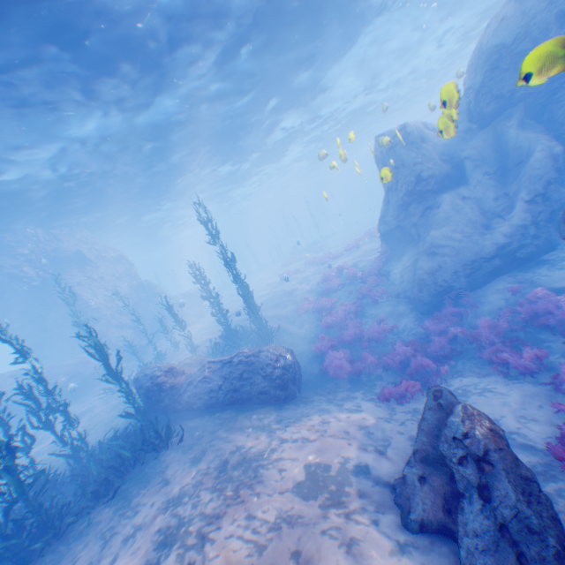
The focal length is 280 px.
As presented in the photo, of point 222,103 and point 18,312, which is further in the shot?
point 18,312

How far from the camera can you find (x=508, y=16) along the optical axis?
33.9 feet

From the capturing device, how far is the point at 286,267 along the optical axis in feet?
114

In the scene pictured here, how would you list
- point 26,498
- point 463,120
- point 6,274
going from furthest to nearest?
point 6,274 > point 463,120 > point 26,498

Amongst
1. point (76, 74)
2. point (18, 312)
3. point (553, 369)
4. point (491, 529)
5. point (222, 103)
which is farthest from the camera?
point (18, 312)

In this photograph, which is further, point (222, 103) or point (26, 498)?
point (222, 103)

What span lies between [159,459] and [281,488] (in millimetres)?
4526

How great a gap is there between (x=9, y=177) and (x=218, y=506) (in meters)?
18.3

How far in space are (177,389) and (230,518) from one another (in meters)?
6.77

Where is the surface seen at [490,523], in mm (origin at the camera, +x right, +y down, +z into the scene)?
(2603, 3023, 3537)

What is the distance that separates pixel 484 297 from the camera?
433 inches

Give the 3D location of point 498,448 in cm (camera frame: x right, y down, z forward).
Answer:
(304, 234, 397)

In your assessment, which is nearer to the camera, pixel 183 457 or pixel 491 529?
pixel 491 529

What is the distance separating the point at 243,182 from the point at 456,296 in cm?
3303

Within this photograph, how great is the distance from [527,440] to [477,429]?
10.0 feet

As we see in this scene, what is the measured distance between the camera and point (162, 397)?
10695 mm

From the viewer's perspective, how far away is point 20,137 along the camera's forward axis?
12164 millimetres

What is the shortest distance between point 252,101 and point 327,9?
6678 mm

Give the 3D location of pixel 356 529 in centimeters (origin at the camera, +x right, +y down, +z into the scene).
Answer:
(115, 386, 441)

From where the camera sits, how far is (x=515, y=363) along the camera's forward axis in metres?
7.84

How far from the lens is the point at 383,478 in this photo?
18.0 ft

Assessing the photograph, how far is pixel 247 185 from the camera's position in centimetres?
4212

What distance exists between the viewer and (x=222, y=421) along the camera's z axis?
9.07 m
